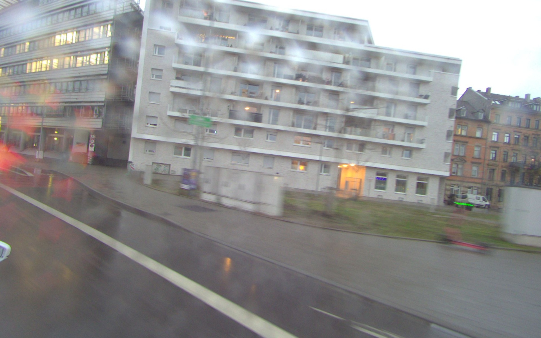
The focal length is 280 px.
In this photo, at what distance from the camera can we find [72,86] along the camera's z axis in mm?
37530

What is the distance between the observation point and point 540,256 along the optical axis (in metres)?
7.91

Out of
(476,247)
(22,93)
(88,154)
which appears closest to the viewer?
(476,247)

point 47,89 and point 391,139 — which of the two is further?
point 47,89

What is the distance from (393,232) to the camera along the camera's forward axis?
884cm

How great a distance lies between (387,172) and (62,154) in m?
44.1

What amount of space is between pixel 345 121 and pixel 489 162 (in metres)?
56.6

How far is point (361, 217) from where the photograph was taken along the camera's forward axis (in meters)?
11.9

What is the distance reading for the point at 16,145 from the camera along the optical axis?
1697 inches

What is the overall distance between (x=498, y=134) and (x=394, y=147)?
32.8 m

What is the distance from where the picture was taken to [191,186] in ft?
40.5

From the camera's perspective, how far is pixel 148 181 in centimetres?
1618

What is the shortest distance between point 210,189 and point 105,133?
3212 centimetres

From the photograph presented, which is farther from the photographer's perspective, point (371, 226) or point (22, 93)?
point (22, 93)

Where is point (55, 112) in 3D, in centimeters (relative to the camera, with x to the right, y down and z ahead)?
(-3520, -1004, 4528)

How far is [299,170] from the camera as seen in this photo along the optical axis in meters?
35.4

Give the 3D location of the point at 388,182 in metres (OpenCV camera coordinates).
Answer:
(15.11, 0.70, 35.99)

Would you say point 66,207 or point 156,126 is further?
point 156,126

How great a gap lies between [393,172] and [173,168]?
27957mm

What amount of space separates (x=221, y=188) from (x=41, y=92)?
4981 centimetres

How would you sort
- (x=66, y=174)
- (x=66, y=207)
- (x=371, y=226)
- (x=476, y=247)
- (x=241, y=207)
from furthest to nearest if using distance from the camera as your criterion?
(x=66, y=174)
(x=241, y=207)
(x=371, y=226)
(x=66, y=207)
(x=476, y=247)

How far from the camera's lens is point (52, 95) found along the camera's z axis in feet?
148

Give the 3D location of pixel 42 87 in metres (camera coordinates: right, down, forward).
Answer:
(-36.35, -13.55, 44.00)
